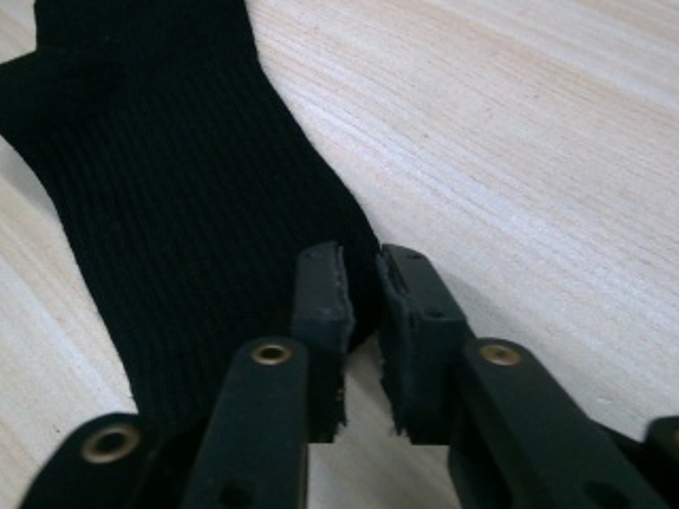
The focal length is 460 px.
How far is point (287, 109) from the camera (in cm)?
14.2
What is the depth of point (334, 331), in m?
0.074
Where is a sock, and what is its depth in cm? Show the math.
Position in the image: (138, 111)
Endpoints: (71, 242), (290, 117)
Apparent size = √((290 - 71)² + (242 - 117)²) = 252 px
Actual size ≈ 7.6 cm
Depth = focal length · actual size / apparent size = 460 · 7.6 / 252 = 13.9 cm
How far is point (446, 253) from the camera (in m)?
0.119
